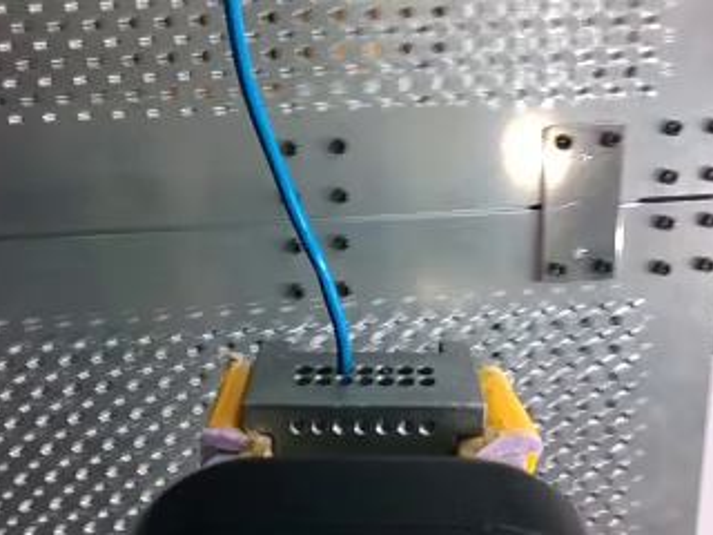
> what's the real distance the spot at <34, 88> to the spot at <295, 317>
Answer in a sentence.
In the real scene, the spot at <34, 88> and the spot at <295, 317> are separated by 20.5 cm, point to point.
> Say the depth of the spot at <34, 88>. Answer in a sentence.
The range from the camera to the spot at <34, 88> is 39.5 cm.
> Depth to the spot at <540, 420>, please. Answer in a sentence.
From where the picture was taken, the spot at <540, 420> is about 46.7 cm away.
